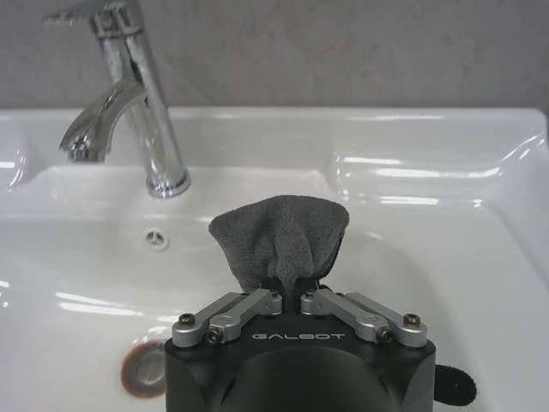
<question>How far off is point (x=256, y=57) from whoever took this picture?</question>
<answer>35.6 centimetres or so.</answer>
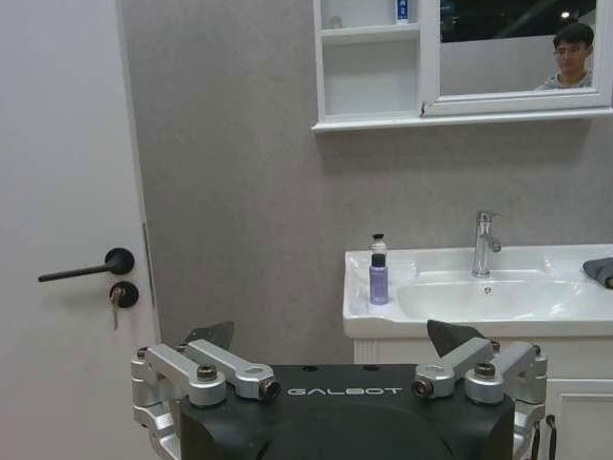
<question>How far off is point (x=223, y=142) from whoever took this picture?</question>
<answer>129.0 centimetres or so.</answer>
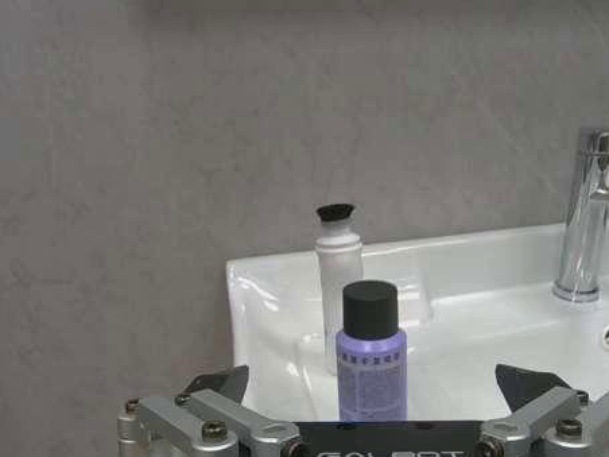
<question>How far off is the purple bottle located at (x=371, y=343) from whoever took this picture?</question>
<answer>31.3 centimetres or so.</answer>
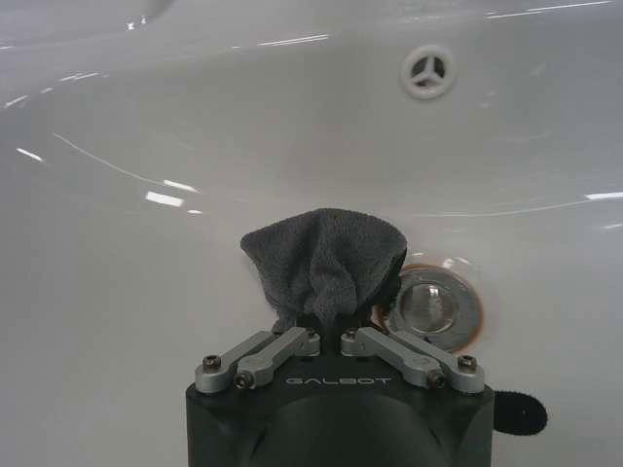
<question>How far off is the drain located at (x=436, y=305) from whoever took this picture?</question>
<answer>22.2 centimetres or so.</answer>
